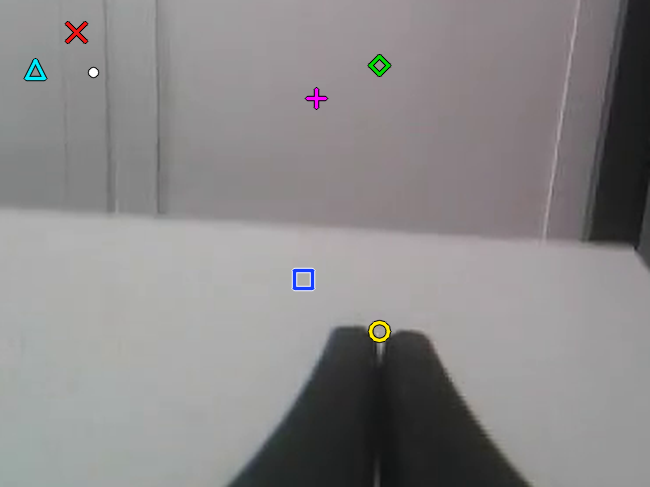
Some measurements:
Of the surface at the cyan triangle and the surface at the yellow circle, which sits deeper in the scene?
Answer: The surface at the cyan triangle
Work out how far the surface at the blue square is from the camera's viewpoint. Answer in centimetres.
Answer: 70.0 cm
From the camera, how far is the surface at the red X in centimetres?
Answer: 105.9 cm
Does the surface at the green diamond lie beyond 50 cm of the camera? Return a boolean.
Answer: True
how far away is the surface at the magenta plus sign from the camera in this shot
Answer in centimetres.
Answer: 107.2 cm
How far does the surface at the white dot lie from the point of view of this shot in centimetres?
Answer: 107.9 cm
